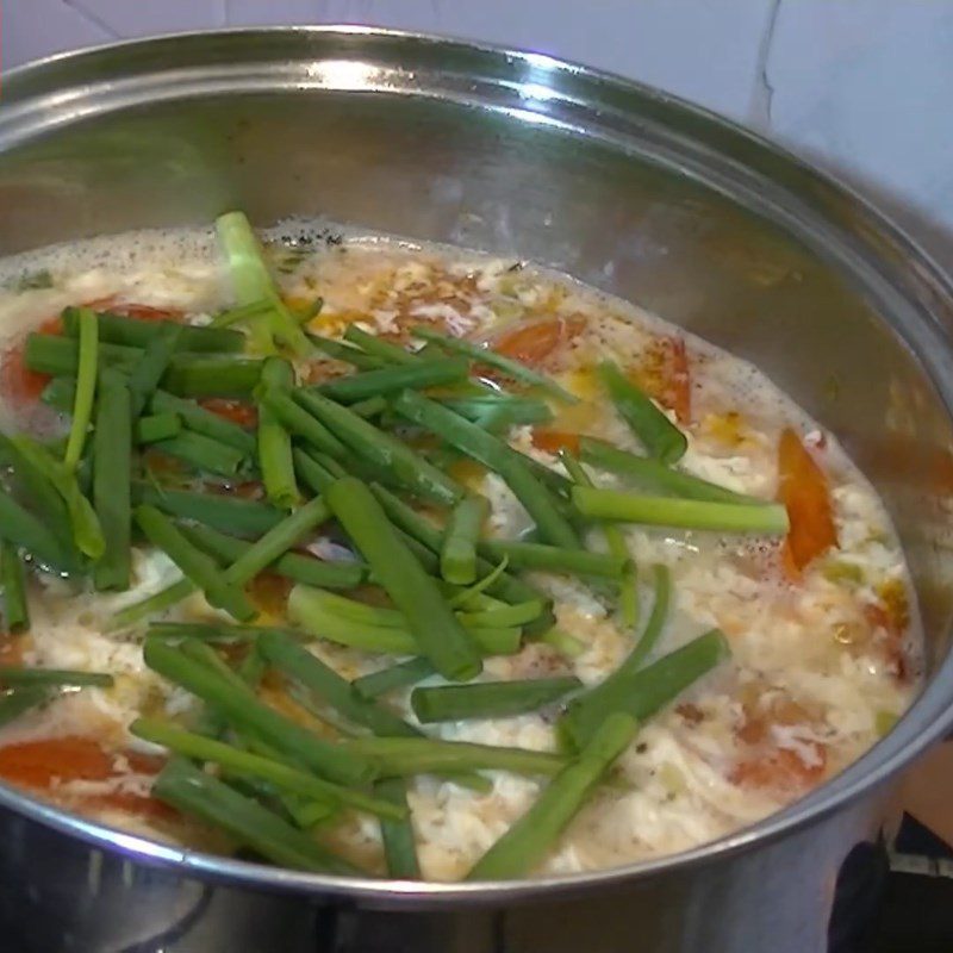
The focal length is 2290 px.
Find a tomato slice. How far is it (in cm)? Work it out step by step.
Pixel: (803, 504)
Endpoints: (792, 430), (810, 561)
Size in pixels = sqrt((810 - 792)**2 + (561 - 430)**2) = 132 px
Actual size ~ 3.1 cm
Distance from the camera = focal length * actual size / size in pixels = 2290 * 3.1 / 132 = 53.8 cm
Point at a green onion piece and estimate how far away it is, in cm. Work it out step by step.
Pixel: (260, 766)
Endpoints: (131, 726), (403, 816)
Size in pixels = sqrt((403 - 131)**2 + (816 - 726)**2) = 287 px
Actual size ~ 5.4 cm
Distance from the camera = focal length * actual size / size in pixels = 2290 * 5.4 / 287 = 43.1 cm
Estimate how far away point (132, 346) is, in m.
0.53
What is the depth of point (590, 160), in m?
0.57
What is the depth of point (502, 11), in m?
0.58
